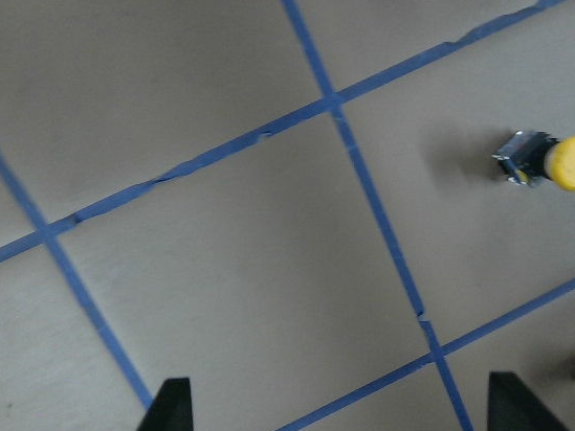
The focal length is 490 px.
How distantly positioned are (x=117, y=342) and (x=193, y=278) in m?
0.078

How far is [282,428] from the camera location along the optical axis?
426 millimetres

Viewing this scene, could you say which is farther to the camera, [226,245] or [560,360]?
[560,360]

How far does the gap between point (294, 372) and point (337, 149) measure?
0.193m

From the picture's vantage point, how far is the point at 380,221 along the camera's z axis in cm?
40.1

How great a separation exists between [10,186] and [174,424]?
0.963ft

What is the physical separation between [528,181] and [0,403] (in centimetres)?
44.6

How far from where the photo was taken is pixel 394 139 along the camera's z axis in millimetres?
388

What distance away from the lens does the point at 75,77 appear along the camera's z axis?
34.6 cm

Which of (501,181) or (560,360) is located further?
(560,360)

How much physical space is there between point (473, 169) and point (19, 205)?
0.355 meters

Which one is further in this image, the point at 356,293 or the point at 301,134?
the point at 356,293

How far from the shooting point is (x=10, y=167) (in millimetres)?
353

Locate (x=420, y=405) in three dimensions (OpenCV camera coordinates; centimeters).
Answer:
(12.1, 17.3, 44.1)

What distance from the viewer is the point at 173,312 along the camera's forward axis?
0.391 m

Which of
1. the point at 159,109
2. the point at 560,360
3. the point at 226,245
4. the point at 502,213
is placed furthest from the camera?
the point at 560,360

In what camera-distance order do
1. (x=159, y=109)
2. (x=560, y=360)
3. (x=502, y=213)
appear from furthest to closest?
(x=560, y=360) > (x=502, y=213) > (x=159, y=109)

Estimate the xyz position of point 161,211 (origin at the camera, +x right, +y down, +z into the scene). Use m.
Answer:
(-0.096, -0.003, 0.374)

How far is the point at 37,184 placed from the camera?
1.172ft

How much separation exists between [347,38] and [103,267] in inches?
10.03

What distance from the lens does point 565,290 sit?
438 millimetres

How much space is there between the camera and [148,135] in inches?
14.22

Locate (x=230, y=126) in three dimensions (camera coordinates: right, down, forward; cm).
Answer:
(-4.3, -6.8, 36.8)
